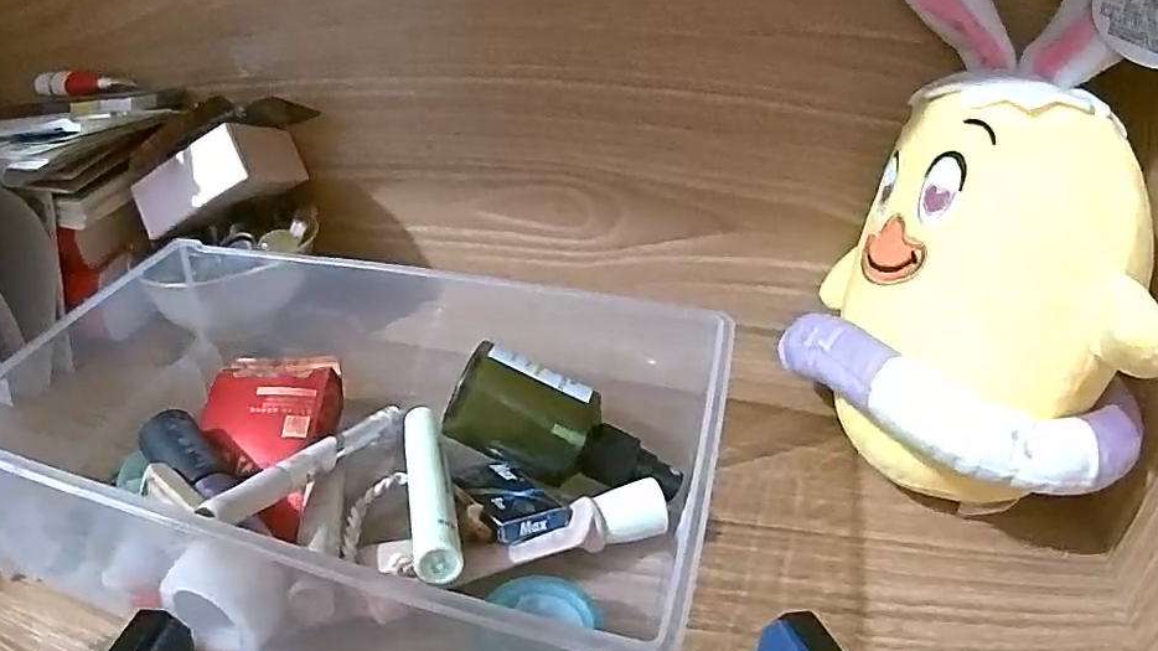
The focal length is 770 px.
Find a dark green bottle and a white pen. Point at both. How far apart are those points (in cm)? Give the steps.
Dark green bottle: at (516, 409), depth ≈ 28.6 cm
White pen: at (295, 471), depth ≈ 26.6 cm
Offset in the image plane ≈ 8.2 cm
Depth offset = 28.6 - 26.6 = 2.0 cm
Distance = √(offset in the image plane² + depth offset²) = √(8.2² + 2.0²) = 8.4 cm
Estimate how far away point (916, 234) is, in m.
0.243
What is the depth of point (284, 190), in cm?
41.3
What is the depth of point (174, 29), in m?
0.394
